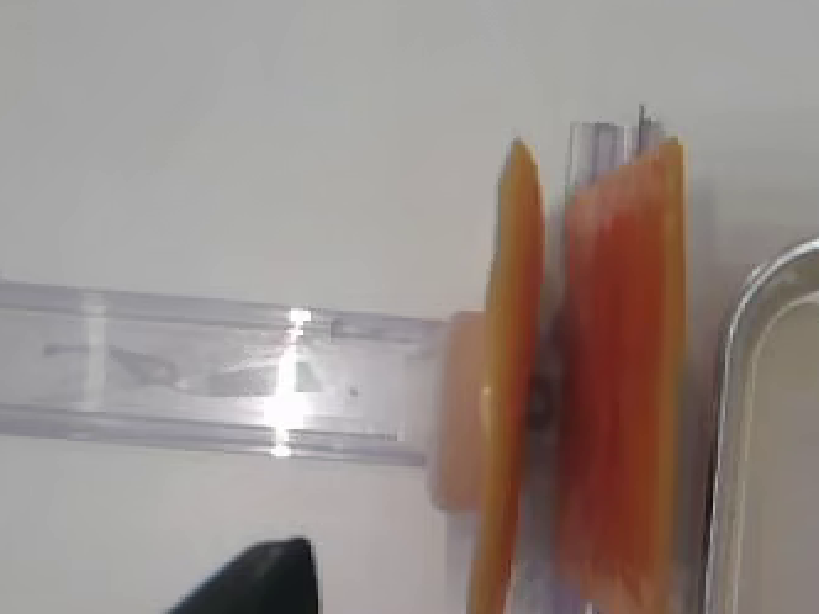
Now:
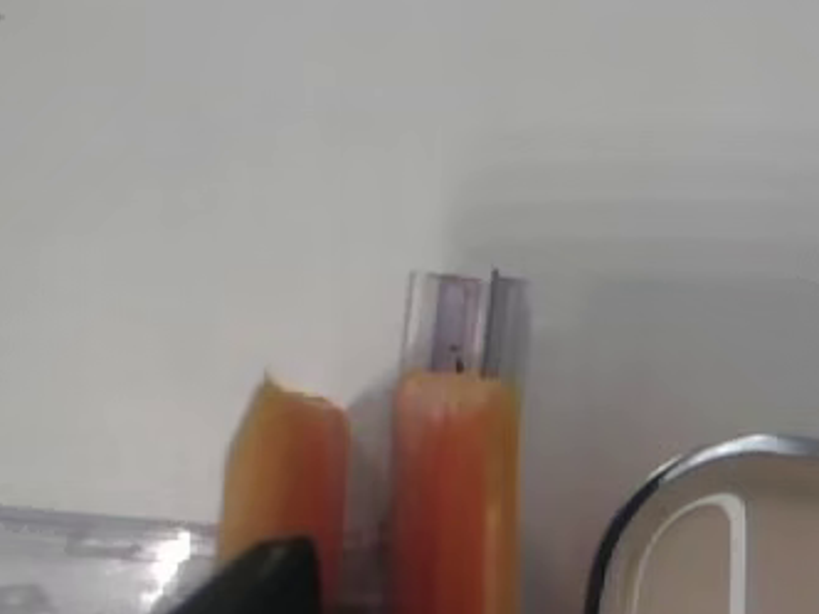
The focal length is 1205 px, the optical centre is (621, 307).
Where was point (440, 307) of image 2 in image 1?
[594, 149]
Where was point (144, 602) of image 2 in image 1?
[386, 375]
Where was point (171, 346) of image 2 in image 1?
[396, 183]
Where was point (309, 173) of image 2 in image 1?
[492, 48]
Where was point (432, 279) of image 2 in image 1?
[587, 128]
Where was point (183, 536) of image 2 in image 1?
[412, 326]
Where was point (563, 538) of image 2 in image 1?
[697, 326]
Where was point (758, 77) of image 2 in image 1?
out of view
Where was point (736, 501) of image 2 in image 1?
out of view
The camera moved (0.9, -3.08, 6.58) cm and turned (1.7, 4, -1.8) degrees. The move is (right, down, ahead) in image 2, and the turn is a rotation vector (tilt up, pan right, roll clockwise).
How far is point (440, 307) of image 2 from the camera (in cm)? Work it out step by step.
Match in image 1: (594, 149)
Lens distortion: small
Corrected for the turn = (594, 149) rotated by (-1.7, -4, 1.8) degrees = (514, 183)
Disparity in y = 183 - 307 = -124 px
Pixels from centre = 183 - 307 = -124 px
Depth = (focal length · move down - pixels from centre · move ahead) / disparity = (1205 · (-3.08) - (-124) · 6.58) / (-124) = (-3711.4 - (-815.92)) / (-124) = -2895.48 / (-124) = 23.4 cm
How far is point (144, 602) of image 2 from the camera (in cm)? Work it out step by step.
Match in image 1: (386, 375)
Lens distortion: small
Corrected for the turn = (386, 375) rotated by (-1.7, -4, 1.8) degrees = (294, 403)
Disparity in y = 403 - 602 = -199 px
Pixels from centre = 403 - 307 = 96 px
Depth = (focal length · move down - pixels from centre · move ahead) / disparity = (1205 · (-3.08) - 96 · 6.58) / (-199) = (-3711.4 - 631.68) / (-199) = -4343.08 / (-199) = 21.8 cm
